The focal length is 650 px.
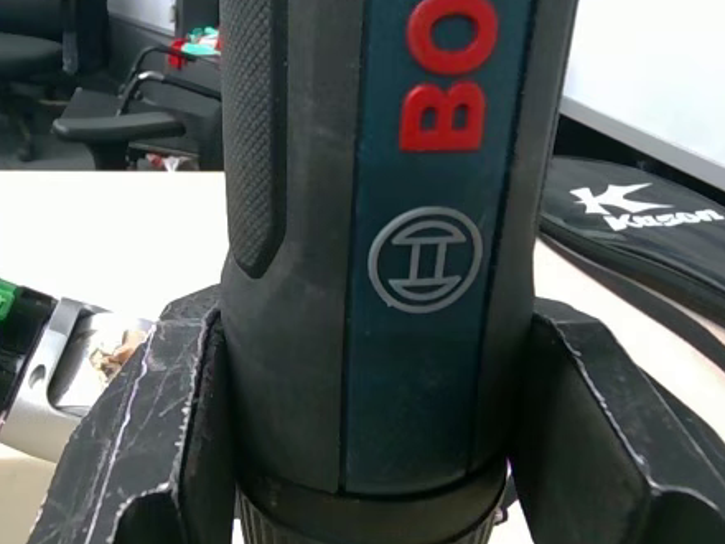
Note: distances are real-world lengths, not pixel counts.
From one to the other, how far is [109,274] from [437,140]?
17.34 inches

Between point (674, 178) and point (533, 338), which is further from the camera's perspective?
point (674, 178)

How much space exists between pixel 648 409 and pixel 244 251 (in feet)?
0.14

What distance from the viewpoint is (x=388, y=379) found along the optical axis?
0.228 feet

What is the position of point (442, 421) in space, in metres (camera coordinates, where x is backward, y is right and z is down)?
(-0.074, 0.009, 0.017)

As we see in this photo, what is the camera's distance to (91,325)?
0.25 meters

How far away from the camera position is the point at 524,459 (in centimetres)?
8.4

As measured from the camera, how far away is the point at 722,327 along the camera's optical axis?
50.9cm

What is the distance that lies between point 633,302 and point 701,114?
383 millimetres

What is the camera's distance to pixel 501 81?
6.0 cm

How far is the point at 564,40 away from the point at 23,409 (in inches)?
8.99

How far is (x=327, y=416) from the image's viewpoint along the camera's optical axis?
0.07 meters

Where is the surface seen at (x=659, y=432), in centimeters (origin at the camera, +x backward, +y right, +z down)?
(-6.4, 2.8, 1.5)

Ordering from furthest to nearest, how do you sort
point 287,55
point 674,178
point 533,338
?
point 674,178 → point 533,338 → point 287,55

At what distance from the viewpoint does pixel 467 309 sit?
0.224ft

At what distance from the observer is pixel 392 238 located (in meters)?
0.06

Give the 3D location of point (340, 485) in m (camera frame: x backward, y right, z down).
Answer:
(-0.076, -0.003, 0.024)

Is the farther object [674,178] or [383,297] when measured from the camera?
[674,178]

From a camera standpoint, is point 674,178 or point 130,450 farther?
point 674,178

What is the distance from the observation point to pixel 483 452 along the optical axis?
0.08 meters

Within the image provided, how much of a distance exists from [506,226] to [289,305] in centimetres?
2.4

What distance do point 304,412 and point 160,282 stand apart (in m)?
0.41

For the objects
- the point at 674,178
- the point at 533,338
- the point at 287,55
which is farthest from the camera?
the point at 674,178
